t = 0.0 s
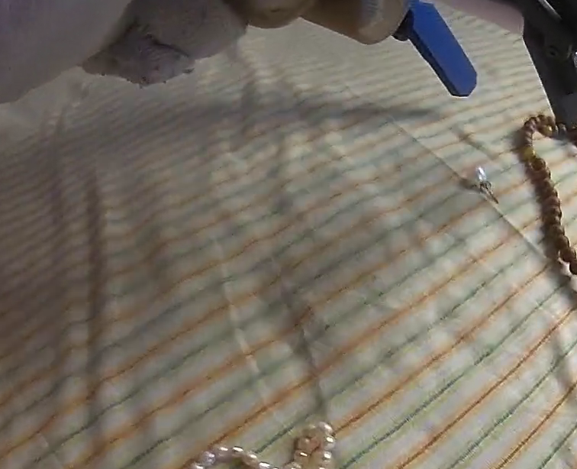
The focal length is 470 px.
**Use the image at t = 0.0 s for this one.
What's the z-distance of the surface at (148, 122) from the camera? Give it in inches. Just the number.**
9.4

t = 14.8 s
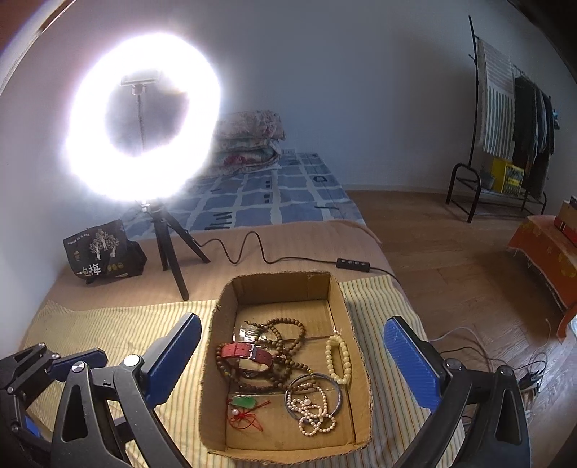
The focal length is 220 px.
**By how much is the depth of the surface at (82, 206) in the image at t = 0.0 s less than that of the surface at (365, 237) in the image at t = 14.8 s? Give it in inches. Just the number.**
13.8

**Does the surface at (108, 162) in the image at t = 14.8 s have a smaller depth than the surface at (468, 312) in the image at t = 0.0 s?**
No

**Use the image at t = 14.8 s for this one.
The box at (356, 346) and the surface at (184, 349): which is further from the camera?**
box at (356, 346)

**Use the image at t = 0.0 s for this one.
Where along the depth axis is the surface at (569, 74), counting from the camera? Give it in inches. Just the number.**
6.0

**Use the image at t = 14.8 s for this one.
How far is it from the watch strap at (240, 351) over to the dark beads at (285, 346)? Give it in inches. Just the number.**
3.3

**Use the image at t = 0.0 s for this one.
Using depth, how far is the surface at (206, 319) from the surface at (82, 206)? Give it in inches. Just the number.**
3.6

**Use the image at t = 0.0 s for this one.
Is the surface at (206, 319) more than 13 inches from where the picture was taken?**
No

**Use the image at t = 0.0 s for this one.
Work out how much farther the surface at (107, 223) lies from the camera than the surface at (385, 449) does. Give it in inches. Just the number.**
2.8

